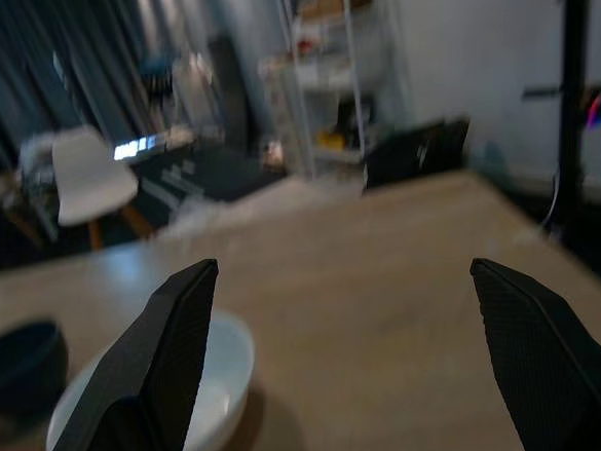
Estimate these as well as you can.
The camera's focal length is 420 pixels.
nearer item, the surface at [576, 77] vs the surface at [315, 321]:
the surface at [315, 321]
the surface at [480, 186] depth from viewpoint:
54.7 cm
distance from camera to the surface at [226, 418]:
27.0 cm
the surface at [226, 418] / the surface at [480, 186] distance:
43.4 cm
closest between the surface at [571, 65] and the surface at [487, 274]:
the surface at [487, 274]
